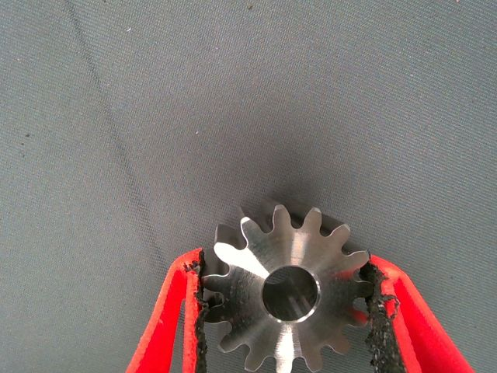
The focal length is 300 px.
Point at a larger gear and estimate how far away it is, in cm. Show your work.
Position in the image: (289, 292)
Edges: (217, 292), (371, 284)
Size in pixels = √((371 - 217)² + (292 - 284)²) = 154 px
Real size ≈ 4.2 cm
Depth = focal length × real size / size in pixels = 300 × 4.2 / 154 = 8.2 cm
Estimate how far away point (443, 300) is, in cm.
14.3
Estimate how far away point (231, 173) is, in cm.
12.5
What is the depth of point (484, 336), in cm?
14.8
